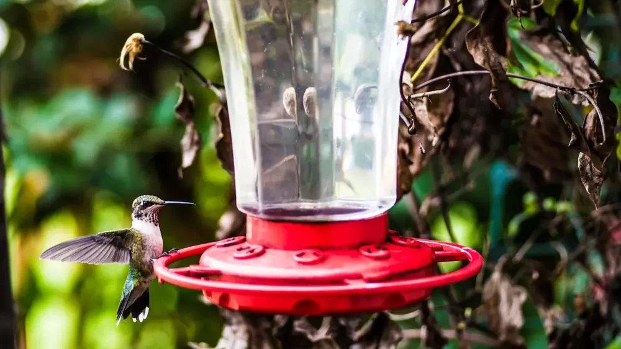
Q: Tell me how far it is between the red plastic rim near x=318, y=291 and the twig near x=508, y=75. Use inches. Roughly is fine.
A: 7
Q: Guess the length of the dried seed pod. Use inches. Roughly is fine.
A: 1
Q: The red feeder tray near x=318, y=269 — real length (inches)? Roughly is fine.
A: 7
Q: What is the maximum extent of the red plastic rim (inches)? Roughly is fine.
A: 6
